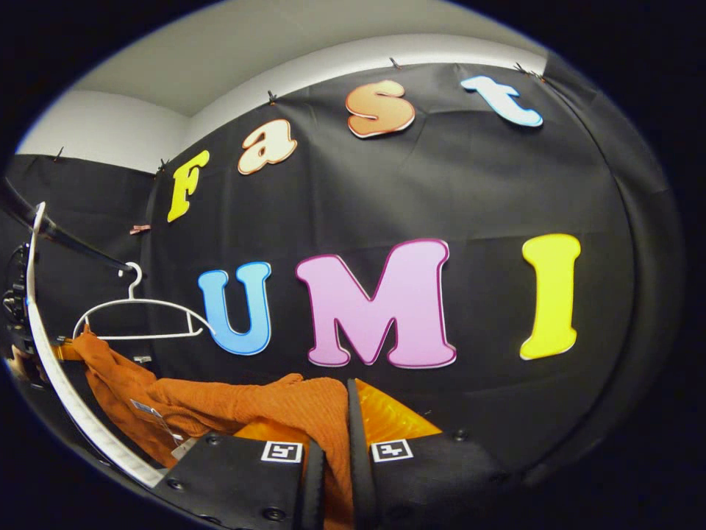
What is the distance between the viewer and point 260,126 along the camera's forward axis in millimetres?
655

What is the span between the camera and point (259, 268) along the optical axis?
0.590m

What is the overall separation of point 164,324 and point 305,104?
3.727 feet

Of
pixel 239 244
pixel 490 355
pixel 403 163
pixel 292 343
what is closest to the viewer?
pixel 490 355

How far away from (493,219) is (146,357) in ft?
4.449

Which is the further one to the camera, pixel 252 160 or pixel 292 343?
pixel 252 160

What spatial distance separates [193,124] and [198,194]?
64.21 inches

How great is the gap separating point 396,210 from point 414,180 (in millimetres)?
91

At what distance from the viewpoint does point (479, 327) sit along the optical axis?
0.400 metres

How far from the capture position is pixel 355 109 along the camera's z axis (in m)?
0.543

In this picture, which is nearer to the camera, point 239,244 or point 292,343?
point 292,343

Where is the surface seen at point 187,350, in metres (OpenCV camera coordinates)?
(-0.635, 0.374, 0.683)

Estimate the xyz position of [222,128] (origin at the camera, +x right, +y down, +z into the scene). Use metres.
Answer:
(-0.546, -0.684, 0.729)

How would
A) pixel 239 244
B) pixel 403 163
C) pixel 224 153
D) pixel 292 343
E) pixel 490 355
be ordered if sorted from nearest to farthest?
pixel 490 355, pixel 403 163, pixel 292 343, pixel 239 244, pixel 224 153

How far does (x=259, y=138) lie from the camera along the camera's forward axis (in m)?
0.644

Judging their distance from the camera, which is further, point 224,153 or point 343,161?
point 224,153

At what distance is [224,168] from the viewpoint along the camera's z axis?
0.677m

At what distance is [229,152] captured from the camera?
26.87 inches

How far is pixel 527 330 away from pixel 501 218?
265 mm

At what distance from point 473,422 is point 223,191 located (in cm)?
104.1

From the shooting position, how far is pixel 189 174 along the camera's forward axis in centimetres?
74.6

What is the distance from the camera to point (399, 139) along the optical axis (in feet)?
1.629

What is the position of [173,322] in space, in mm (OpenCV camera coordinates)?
(-729, 267, 722)
